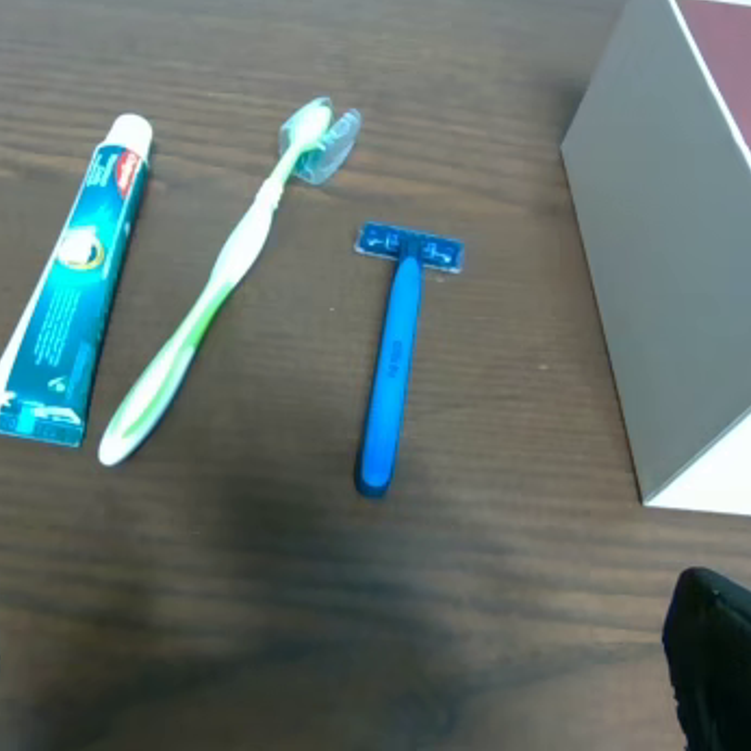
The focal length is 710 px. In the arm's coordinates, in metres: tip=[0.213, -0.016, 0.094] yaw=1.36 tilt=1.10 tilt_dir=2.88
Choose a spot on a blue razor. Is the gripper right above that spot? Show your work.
Blue razor: at (387, 242)
Going straight down, the gripper lands at: (262, 740)
Offset right in the picture ≈ 0.040 m
Offset up in the picture ≈ 0.178 m
Picture right, in the arm's axes = (cos(yaw), sin(yaw)) = (cos(1.36), sin(1.36)) = (0.209, 0.978)
Picture up, in the arm's axes = (-sin(yaw), cos(yaw)) = (-0.978, 0.209)
Move = offset right × picture right + offset up × picture up = 0.040 × (0.209, 0.978) + 0.178 × (-0.978, 0.209) = (-0.166, 0.076) m
Goal = tip + move = (0.213, -0.016) + (-0.166, 0.076) = (0.047, 0.060) m
Length of the move = √((-0.166)² + 0.076²) = 0.183 m
Lined up (within 0.02 m)? 0.183 ≥ 0.02, so no
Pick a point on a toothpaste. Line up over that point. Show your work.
Toothpaste: at (35, 400)
Going straight down, the gripper lands at: (262, 740)
Offset right in the picture ≈ -0.076 m
Offset up in the picture ≈ 0.091 m
Picture right, in the arm's axes = (cos(yaw), sin(yaw)) = (cos(1.36), sin(1.36)) = (0.209, 0.978)
Picture up, in the arm's axes = (-sin(yaw), cos(yaw)) = (-0.978, 0.209)
Move = offset right × picture right + offset up × picture up = -0.076 × (0.209, 0.978) + 0.091 × (-0.978, 0.209) = (-0.105, -0.055) m
Goal = tip + move = (0.213, -0.016) + (-0.105, -0.055) = (0.108, -0.071) m
Length of the move = √((-0.105)² + (-0.055)²) = 0.119 m
Lined up already (within 0.02 m)? 0.119 ≥ 0.02, so no
